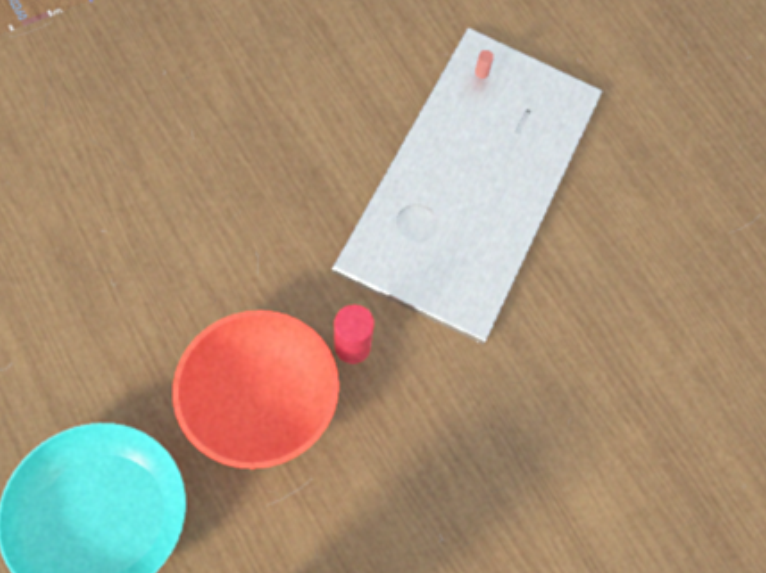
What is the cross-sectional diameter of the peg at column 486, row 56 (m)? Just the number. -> 0.01
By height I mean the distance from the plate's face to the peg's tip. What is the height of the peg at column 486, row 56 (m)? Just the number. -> 0.02
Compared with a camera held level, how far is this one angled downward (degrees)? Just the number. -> 69
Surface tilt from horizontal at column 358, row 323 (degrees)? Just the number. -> 0
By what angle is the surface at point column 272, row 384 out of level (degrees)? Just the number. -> 0
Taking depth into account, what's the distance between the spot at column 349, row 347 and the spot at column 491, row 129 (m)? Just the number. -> 0.20
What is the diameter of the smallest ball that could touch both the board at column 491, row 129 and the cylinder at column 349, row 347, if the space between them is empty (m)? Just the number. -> 0.03
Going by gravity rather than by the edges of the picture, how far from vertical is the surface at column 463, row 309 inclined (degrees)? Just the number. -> 90
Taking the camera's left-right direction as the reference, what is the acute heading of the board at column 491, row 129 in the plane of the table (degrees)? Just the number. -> 64
